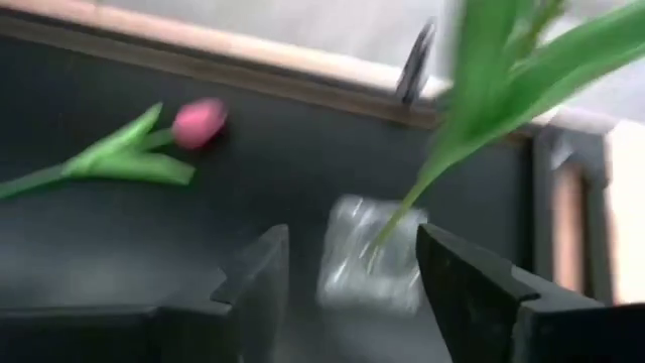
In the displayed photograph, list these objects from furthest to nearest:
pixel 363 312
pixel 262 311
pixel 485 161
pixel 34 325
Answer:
pixel 485 161
pixel 363 312
pixel 262 311
pixel 34 325

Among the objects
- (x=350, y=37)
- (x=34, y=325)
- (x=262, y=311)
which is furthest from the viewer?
(x=350, y=37)

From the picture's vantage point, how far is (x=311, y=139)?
334 mm

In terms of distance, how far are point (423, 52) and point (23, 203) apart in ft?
1.325

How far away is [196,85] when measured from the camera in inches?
13.68

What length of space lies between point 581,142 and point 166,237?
1.353ft

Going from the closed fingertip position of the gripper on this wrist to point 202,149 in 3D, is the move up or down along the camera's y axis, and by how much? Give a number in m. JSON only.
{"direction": "up", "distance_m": 0.050}

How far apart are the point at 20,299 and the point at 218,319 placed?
34.3 cm

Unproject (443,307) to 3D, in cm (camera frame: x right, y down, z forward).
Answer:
(3.1, 3.3, 8.7)

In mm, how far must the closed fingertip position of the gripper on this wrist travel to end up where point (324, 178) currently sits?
214

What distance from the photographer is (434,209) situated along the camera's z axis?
1.037ft

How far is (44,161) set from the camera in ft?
1.029

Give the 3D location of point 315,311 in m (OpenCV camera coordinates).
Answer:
(-0.011, 0.112, 0.283)

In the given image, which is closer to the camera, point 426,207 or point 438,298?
point 438,298

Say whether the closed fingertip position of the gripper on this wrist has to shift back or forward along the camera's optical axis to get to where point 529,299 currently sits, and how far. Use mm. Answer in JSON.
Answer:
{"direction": "back", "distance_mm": 49}

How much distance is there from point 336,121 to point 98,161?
23.7 cm

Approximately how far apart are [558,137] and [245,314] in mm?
372

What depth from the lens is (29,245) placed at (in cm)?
29.0

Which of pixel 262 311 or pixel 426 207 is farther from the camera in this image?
pixel 426 207

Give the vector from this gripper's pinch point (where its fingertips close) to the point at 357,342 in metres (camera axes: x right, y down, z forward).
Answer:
(0.014, 0.118, 0.168)

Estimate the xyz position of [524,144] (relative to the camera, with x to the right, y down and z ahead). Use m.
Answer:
(0.206, -0.039, 0.342)

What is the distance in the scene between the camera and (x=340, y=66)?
352 millimetres

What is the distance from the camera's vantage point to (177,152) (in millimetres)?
323

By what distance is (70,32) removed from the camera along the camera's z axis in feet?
1.180

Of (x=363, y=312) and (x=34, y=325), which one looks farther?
(x=363, y=312)

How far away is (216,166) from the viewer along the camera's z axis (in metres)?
0.320

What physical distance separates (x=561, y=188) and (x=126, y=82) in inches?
17.93
